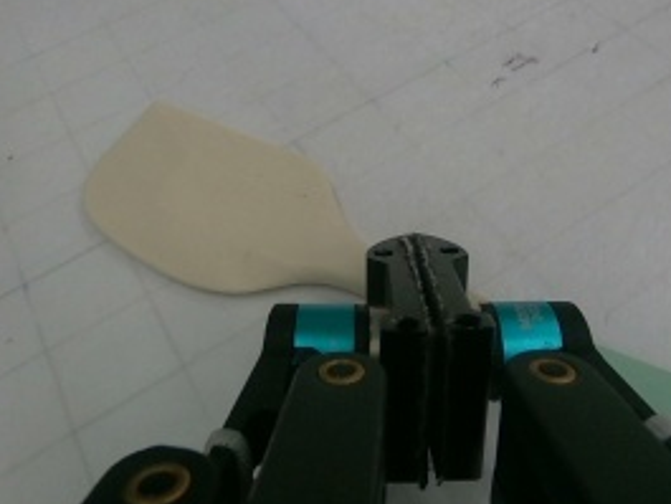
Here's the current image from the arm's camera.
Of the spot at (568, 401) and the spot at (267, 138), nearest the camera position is the spot at (568, 401).
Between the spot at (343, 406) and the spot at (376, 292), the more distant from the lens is the spot at (376, 292).
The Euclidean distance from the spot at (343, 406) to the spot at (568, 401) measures 1 inch.
